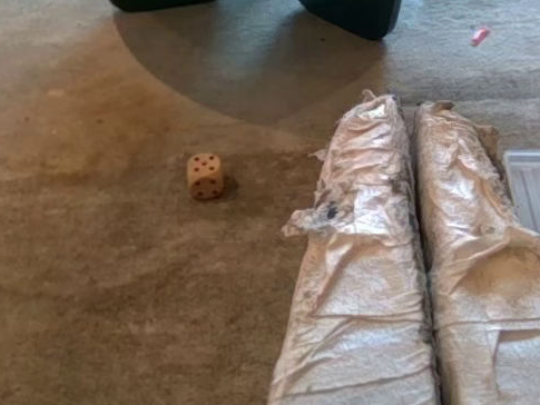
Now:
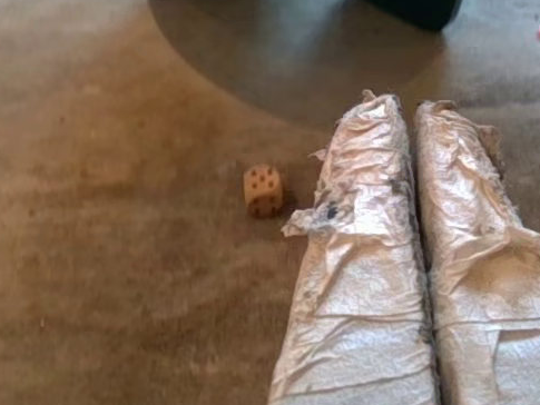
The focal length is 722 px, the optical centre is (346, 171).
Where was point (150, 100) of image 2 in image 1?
[109, 101]
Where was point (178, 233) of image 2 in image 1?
[127, 214]
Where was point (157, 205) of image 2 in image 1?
[109, 190]
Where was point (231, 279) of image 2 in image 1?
[172, 253]
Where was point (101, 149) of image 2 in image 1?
[61, 143]
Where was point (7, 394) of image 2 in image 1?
out of view
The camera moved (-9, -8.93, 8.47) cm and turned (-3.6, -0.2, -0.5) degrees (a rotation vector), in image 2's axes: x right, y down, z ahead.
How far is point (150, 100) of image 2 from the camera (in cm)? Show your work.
Match in image 1: (109, 101)
Lens distortion: small
Without the rotation = (109, 101) rotated by (3.6, 0.2, 0.5) degrees = (111, 53)
Parallax in y = 53 - 100 = -47 px
Pixels from centre = 53 - 171 = -118 px
Depth = (focal length · move down - pixels from centre · move ahead) / parallax = (722 · (-8.93) - (-118) · 8.47) / (-47) = (-6447.46 - (-999.46)) / (-47) = -5448 / (-47) = 115.9 cm
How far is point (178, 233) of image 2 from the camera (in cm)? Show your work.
Match in image 1: (127, 214)
Lens distortion: small
Without the rotation = (127, 214) rotated by (3.6, 0.2, 0.5) degrees = (130, 167)
Parallax in y = 167 - 233 = -66 px
Pixels from centre = 167 - 171 = -4 px
Depth = (focal length · move down - pixels from centre · move ahead) / parallax = (722 · (-8.93) - (-4) · 8.47) / (-66) = (-6447.46 - (-33.88)) / (-66) = -6413.58 / (-66) = 97.2 cm
